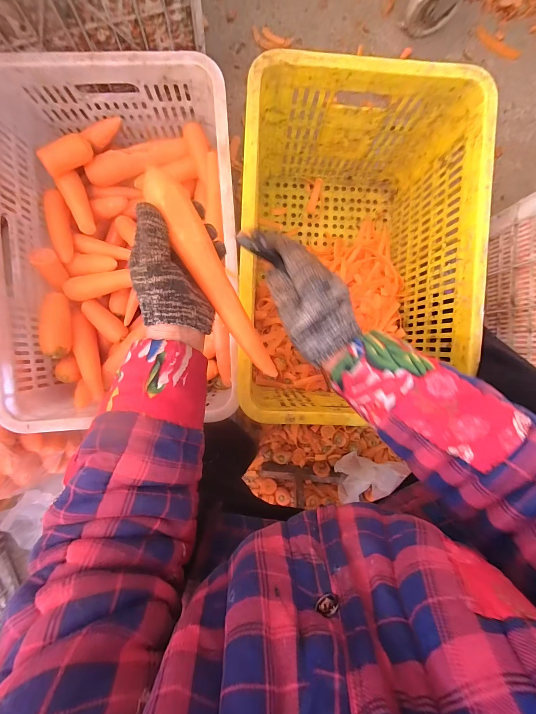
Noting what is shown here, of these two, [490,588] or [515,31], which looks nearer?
[490,588]

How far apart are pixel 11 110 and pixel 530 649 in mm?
802

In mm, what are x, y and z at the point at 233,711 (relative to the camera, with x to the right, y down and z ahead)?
(-15, 156, 132)

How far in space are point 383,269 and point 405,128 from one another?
250 mm

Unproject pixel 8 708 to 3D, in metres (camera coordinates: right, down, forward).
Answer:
(-0.120, 0.163, 0.139)

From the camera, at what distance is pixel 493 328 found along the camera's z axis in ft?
2.078

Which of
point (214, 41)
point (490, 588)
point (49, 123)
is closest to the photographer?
point (490, 588)

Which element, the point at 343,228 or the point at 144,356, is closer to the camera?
the point at 144,356

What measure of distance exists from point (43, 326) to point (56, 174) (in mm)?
262

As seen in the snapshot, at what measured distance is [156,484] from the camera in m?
0.244

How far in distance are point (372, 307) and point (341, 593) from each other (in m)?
0.537

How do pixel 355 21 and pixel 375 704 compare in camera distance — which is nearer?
pixel 375 704

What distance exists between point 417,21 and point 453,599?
1.048 metres

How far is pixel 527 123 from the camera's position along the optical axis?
0.687 metres

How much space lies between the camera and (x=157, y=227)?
0.843 ft

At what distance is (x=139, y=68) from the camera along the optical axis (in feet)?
1.415

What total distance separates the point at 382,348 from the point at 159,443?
206mm

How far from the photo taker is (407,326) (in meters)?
0.631

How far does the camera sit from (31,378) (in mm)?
487

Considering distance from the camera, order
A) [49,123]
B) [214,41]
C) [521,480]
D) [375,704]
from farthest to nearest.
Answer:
1. [214,41]
2. [49,123]
3. [521,480]
4. [375,704]

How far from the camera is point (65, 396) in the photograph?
1.749 ft

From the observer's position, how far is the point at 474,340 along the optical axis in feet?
1.474

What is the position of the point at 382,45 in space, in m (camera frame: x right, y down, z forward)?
(0.272, -0.739, 0.709)
